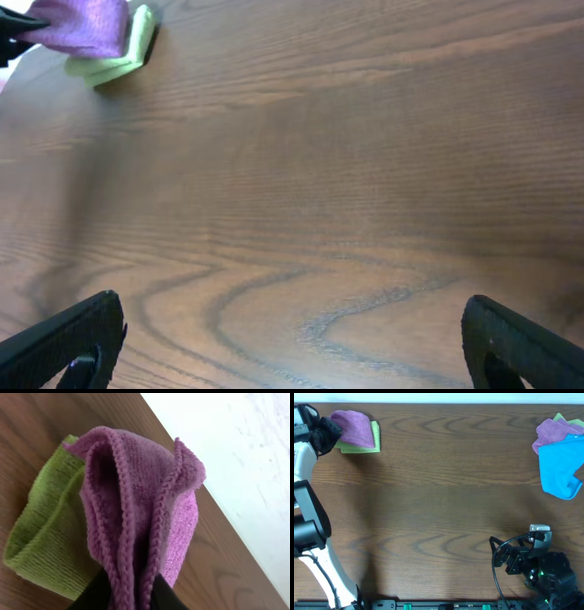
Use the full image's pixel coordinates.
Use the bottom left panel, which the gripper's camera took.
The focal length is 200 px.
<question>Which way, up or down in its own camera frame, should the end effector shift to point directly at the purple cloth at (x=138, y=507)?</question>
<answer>Up.</answer>
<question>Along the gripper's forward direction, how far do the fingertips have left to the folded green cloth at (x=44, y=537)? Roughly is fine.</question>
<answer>~3 centimeters.</answer>
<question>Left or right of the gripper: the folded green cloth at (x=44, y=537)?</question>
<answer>Left.</answer>
